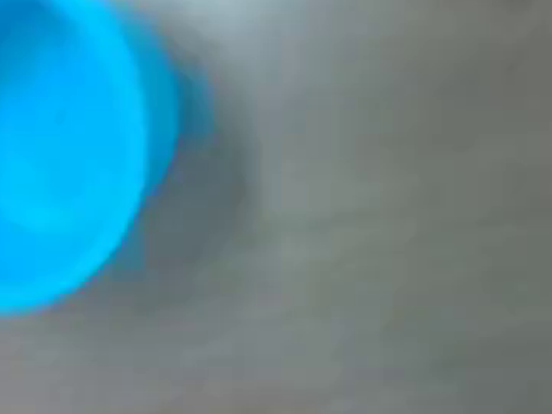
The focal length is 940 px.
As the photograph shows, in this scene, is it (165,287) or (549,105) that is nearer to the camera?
(549,105)

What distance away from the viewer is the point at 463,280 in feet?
1.083

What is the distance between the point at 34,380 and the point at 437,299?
0.158 meters

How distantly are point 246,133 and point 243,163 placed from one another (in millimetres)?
11

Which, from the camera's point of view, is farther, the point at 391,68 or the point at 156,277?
the point at 156,277

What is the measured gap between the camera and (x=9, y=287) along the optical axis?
0.280 m

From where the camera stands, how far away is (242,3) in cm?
32.0

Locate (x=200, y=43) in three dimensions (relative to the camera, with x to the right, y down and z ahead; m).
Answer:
(-0.026, -0.056, 0.325)

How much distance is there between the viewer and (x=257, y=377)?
1.146ft

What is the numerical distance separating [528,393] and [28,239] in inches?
7.33

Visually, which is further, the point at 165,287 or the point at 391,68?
the point at 165,287

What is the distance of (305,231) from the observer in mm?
334

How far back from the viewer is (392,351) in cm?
33.9

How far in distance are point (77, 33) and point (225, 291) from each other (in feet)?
0.341

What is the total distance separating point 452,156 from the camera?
0.321m

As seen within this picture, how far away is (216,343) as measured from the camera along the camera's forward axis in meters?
0.349

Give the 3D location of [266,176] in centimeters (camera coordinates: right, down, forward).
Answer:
(-0.3, -1.1, 33.2)

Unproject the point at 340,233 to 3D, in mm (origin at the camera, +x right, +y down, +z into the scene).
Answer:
(23, 9, 333)

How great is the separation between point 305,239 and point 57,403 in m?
0.119

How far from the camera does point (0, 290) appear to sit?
0.279 m

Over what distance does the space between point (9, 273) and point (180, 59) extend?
93 mm
